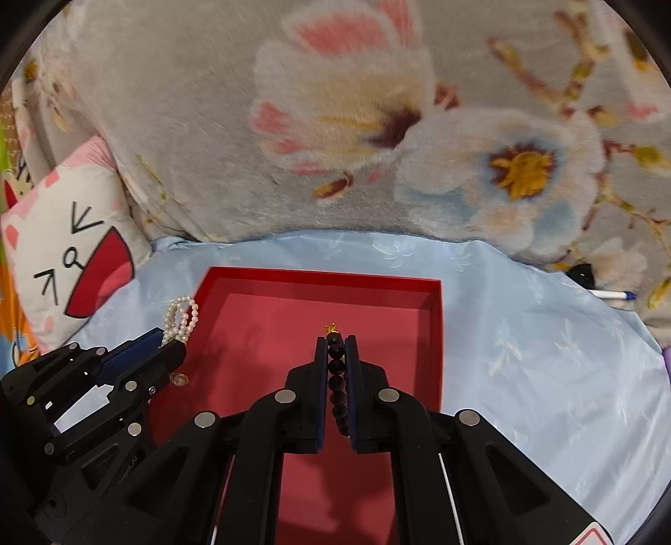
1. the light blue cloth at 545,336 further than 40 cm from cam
no
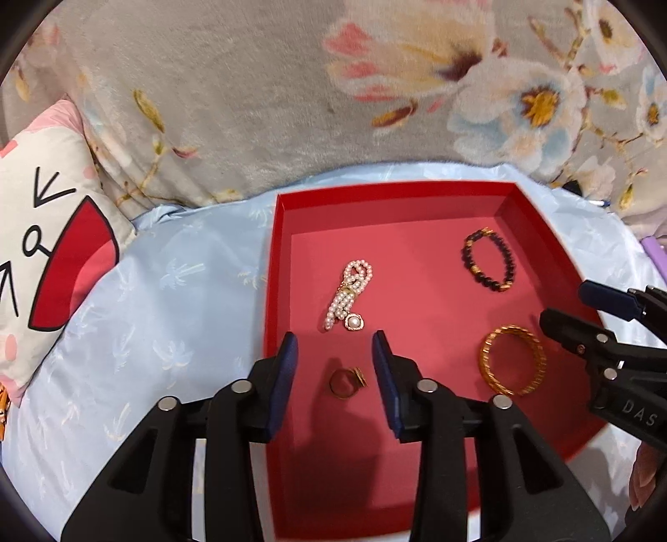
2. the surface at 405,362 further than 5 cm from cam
yes
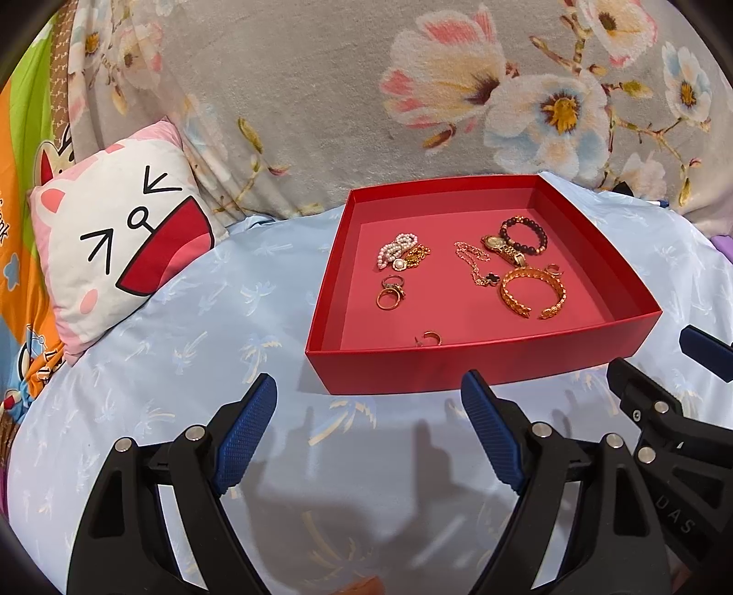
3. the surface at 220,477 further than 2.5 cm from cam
yes
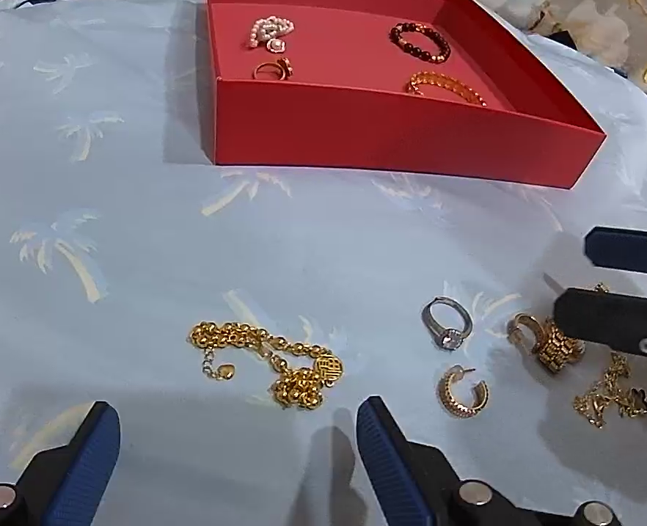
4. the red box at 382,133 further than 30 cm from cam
no
